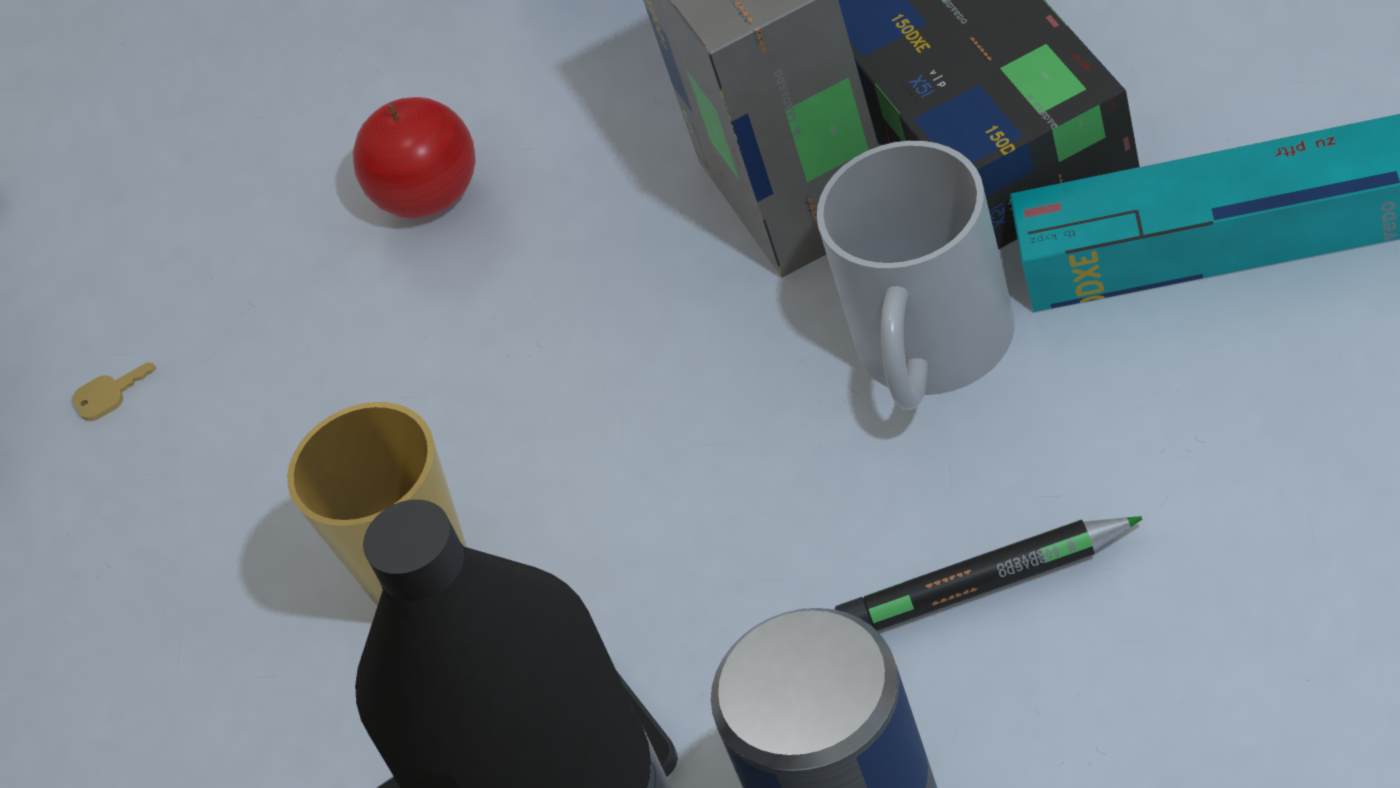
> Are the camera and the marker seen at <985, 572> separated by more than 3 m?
no
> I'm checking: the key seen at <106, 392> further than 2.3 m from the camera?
no
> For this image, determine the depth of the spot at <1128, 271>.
1.37 m
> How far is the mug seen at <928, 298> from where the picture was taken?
1.32 m
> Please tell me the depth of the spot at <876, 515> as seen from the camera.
1.33 m
